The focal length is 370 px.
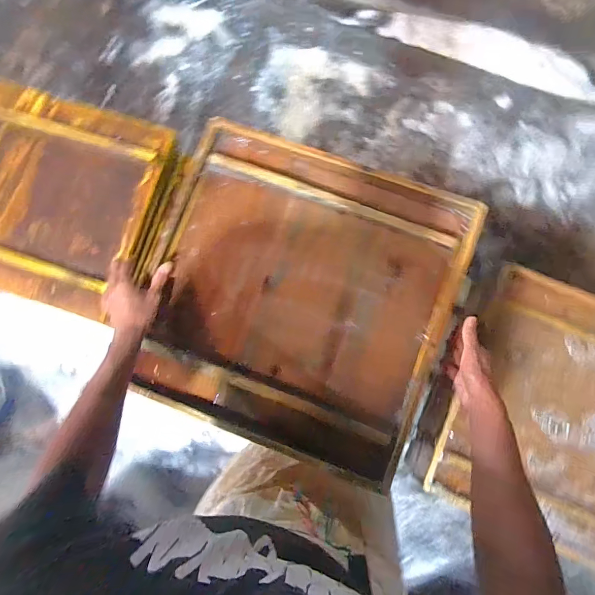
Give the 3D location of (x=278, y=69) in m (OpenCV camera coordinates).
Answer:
(-0.086, -1.025, 1.668)

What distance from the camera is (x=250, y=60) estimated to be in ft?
5.64

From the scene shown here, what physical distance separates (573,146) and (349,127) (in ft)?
3.25

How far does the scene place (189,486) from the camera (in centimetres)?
135.4

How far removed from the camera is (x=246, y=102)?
1707 millimetres

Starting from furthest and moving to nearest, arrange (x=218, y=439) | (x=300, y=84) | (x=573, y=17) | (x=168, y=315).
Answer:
1. (x=573, y=17)
2. (x=300, y=84)
3. (x=218, y=439)
4. (x=168, y=315)

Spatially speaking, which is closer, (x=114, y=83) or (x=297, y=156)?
(x=297, y=156)

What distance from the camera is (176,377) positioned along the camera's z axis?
2.259 feet

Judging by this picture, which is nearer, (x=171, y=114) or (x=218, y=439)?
(x=218, y=439)

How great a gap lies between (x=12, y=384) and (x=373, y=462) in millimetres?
1392

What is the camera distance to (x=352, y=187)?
29.29 inches

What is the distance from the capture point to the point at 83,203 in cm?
90.5

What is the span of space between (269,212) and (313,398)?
0.37 metres

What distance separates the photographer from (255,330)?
726 mm

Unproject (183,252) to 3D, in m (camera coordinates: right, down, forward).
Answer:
(-0.223, -0.088, 0.726)

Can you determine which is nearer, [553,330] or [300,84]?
[553,330]

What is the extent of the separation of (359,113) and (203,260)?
1306 mm

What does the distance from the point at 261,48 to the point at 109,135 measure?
1041 millimetres

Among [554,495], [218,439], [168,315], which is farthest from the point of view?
[218,439]

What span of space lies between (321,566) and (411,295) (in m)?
0.46

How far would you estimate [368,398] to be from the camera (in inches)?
27.72

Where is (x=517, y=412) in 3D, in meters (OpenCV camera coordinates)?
(0.494, 0.259, 0.832)

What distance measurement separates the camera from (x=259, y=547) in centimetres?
38.8
